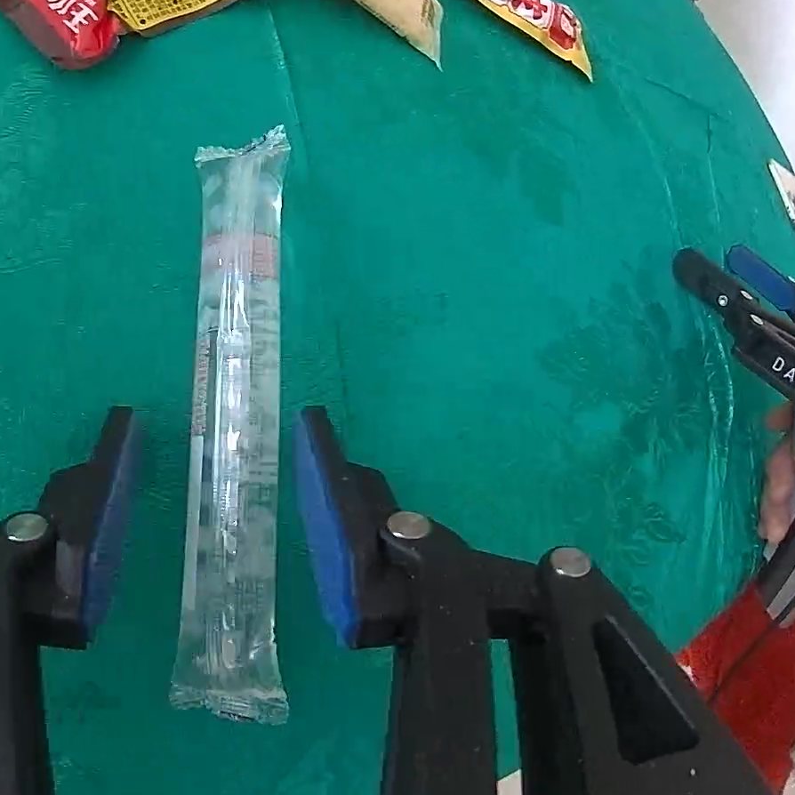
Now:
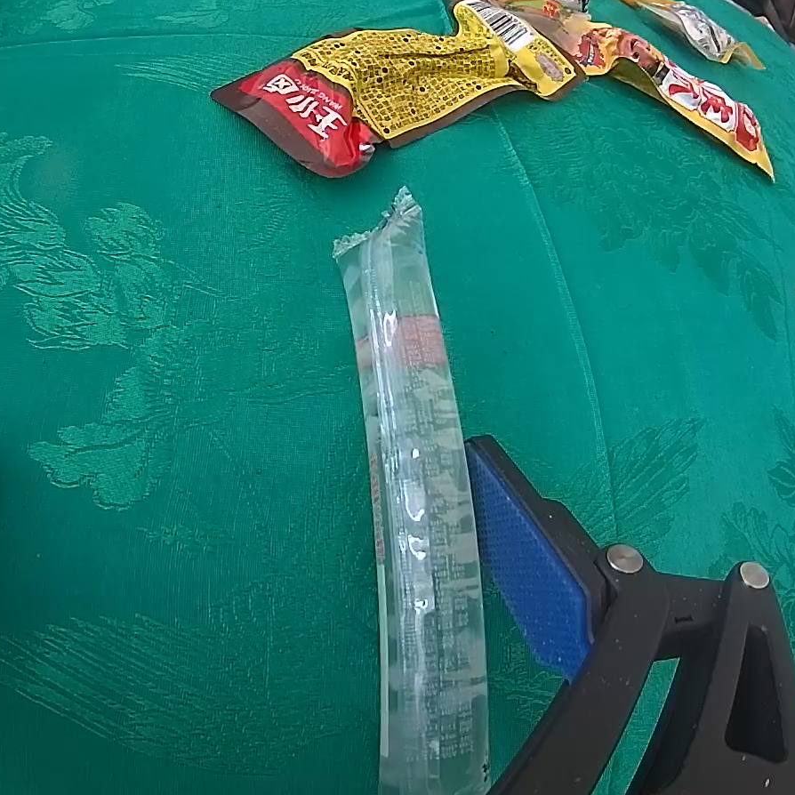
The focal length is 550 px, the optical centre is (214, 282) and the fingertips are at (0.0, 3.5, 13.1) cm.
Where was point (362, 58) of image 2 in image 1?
out of view
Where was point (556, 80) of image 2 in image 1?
out of view
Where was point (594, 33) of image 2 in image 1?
out of view
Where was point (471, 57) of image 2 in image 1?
out of view
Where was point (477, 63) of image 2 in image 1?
out of view
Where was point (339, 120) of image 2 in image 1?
[90, 15]
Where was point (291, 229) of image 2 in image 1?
[39, 119]
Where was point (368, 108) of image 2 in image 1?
[127, 2]
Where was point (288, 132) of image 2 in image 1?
[44, 29]
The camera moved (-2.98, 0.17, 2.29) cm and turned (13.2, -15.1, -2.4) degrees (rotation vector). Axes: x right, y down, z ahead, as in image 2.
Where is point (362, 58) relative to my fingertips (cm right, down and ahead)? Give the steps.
In image 1: out of view, so can't triangulate
Estimated depth ≈ 17.4 cm
Right of the camera ≈ 5.1 cm
Down from the camera ≈ -7.8 cm
From the fingertips = (right, down, depth) - fingertips = (5.1, -7.8, 17.4) - (0.0, 3.5, 13.1) = (5.1, -11.3, 4.3) cm
Would closing now pinch that exact spot? no
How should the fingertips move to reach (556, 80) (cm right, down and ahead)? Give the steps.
In image 1: out of view, so can't triangulate
Estimated depth ≈ 19.5 cm
Right of the camera ≈ 15.0 cm
Down from the camera ≈ -8.9 cm
From the fingertips = (right, down, depth) - fingertips = (15.0, -8.9, 19.5) - (0.0, 3.5, 13.1) = (15.0, -12.4, 6.4) cm
Would closing now pinch that exact spot? no
